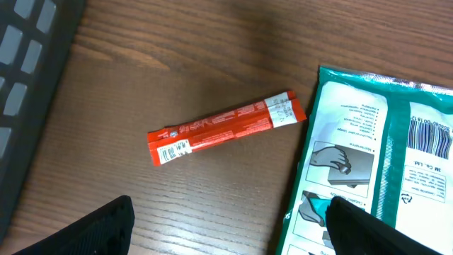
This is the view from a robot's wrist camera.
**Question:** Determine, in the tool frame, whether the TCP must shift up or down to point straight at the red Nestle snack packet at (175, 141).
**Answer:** Down

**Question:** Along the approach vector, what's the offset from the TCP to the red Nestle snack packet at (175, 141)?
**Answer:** About 129 mm

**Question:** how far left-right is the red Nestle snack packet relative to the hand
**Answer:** Left 52 mm

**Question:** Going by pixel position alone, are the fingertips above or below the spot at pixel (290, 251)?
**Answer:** Above

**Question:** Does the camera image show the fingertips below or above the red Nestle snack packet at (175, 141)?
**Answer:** Below

